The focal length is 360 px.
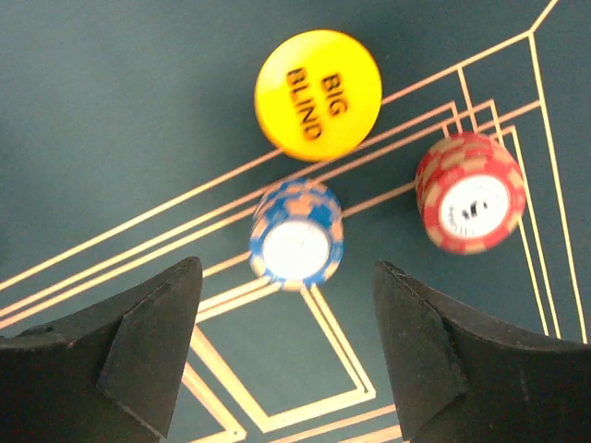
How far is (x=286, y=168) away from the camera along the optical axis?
0.16 metres

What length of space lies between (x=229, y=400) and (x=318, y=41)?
0.20 meters

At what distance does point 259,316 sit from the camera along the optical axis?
0.638 ft

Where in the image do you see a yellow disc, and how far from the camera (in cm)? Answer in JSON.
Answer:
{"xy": [318, 94], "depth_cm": 14.0}

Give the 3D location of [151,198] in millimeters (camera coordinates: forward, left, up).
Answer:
(164, 64, 10)

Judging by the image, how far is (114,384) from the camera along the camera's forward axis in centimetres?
7.7

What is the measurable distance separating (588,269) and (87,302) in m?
0.26

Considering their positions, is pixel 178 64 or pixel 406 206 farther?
pixel 406 206

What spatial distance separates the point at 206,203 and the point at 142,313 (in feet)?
0.27

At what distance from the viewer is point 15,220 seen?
168 mm

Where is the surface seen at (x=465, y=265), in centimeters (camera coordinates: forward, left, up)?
(18.1, -8.6, -2.3)

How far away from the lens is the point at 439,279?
0.605ft

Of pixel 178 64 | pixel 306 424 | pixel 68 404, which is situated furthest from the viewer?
pixel 306 424

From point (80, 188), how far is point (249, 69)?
0.09 m

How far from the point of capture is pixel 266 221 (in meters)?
0.15

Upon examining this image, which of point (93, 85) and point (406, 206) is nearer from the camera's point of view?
point (93, 85)

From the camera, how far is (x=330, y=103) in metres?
0.14

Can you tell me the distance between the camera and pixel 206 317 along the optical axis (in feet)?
0.64
